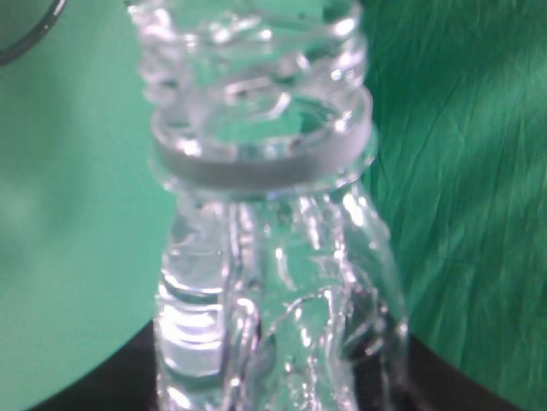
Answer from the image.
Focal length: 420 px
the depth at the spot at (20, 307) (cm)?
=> 17.9
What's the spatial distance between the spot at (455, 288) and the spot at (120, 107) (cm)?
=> 32.9
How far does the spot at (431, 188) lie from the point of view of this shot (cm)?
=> 41.2
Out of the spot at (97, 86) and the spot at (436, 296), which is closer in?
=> spot at (97, 86)
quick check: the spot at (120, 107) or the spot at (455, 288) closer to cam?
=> spot at (120, 107)
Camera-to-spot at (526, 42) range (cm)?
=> 40.5
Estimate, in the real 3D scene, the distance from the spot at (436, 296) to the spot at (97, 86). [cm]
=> 33.8
